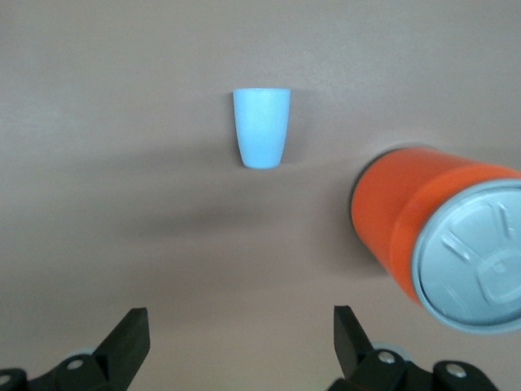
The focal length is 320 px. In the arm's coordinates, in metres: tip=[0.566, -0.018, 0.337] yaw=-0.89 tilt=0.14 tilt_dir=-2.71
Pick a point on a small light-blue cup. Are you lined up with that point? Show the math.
Small light-blue cup: pixel (261, 107)
Spot straight below the gripper: (260, 180)
Gap right in the image ~ 0.005 m
Gap up in the image ~ 0.108 m
Image right, in the arm's axes = (cos(yaw), sin(yaw)) = (cos(-0.89), sin(-0.89)) = (0.629, -0.777)
Image up, in the arm's axes = (-sin(yaw), cos(yaw)) = (0.777, 0.629)
Move = gap right * image right + gap up * image up = 0.005 * (0.629, -0.777) + 0.108 * (0.777, 0.629) = (0.087, 0.064) m
Goal = tip + move = (0.566, -0.018) + (0.087, 0.064) = (0.653, 0.046) m
Distance to move = sqrt(0.087**2 + 0.064**2) = 0.108 m
Lined up (within 0.02 m)? 0.108 >= 0.02, so no
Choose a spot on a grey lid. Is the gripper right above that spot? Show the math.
Grey lid: pixel (467, 248)
Spot straight below the gripper: (260, 180)
Gap right in the image ~ 0.207 m
Gap up in the image ~ -0.029 m
Image right, in the arm's axes = (cos(yaw), sin(yaw)) = (cos(-0.89), sin(-0.89)) = (0.629, -0.777)
Image up, in the arm's axes = (-sin(yaw), cos(yaw)) = (0.777, 0.629)
Move = gap right * image right + gap up * image up = 0.207 * (0.629, -0.777) + (-0.029) * (0.777, 0.629) = (0.108, -0.179) m
Goal = tip + move = (0.566, -0.018) + (0.108, -0.179) = (0.674, -0.197) m
Distance to move = sqrt(0.108**2 + (-0.179)**2) = 0.209 m
Lined up (within 0.02 m)? 0.209 >= 0.02, so no
